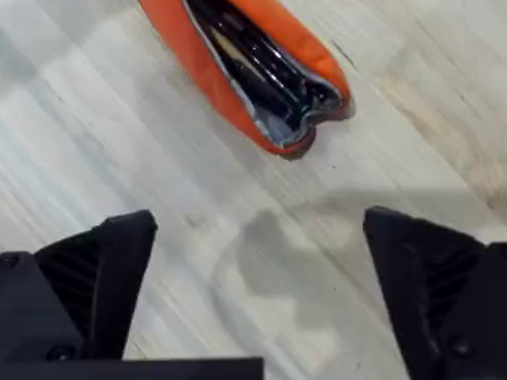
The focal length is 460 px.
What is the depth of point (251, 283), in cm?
43.6
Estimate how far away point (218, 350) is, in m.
0.443
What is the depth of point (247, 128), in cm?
36.3
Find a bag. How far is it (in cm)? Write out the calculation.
Position in the image: (240, 48)
Edge pixels: (196, 85), (279, 2)
Apparent span = sqrt((279 - 196)^2 + (85 - 2)^2) = 117 px
Real span ≈ 9.4 cm
Depth = focal length * real span / apparent span = 460 * 9.4 / 117 = 37.0 cm
